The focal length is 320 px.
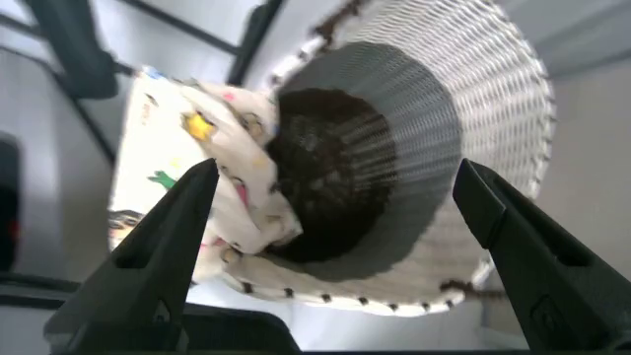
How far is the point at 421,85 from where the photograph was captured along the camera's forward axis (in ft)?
1.88

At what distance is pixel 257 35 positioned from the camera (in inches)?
19.79

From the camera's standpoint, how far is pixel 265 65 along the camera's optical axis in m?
0.77

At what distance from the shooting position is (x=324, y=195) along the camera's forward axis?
2.491 feet

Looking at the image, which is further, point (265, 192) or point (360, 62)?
point (360, 62)

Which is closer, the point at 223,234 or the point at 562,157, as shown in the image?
the point at 223,234

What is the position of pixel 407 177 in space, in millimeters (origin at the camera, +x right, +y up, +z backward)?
(197, 1, -662)

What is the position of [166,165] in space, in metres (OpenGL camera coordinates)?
(-0.092, 0.008, -0.201)

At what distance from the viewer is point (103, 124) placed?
0.60 metres

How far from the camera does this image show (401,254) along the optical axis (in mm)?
490

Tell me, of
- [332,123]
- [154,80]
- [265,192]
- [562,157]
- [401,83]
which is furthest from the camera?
[562,157]

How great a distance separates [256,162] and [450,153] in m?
0.45

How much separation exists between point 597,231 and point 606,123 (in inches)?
11.62

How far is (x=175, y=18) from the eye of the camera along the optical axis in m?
0.68

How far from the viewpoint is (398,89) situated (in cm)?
60.1

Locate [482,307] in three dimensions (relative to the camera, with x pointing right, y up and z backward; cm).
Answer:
(52.2, -39.8, -97.0)

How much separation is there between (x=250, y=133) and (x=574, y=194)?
3.239ft

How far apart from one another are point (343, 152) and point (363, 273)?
1.261 feet

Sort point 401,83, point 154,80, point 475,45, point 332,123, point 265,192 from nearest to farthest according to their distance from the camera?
point 154,80, point 265,192, point 475,45, point 401,83, point 332,123

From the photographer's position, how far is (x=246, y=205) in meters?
0.25

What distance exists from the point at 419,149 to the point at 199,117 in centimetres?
53.6

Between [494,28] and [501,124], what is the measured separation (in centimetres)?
15.2
